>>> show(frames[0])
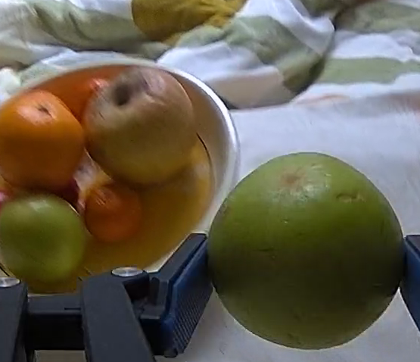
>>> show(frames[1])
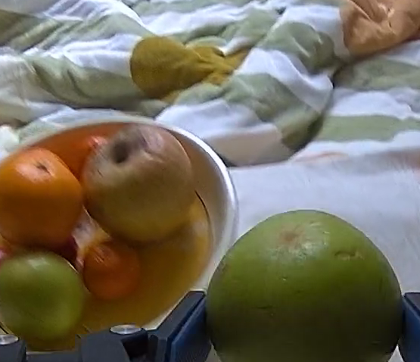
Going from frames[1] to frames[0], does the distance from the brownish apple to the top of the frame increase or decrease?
Decrease.
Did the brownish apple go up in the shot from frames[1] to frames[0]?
Yes.
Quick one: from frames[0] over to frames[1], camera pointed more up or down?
Up.
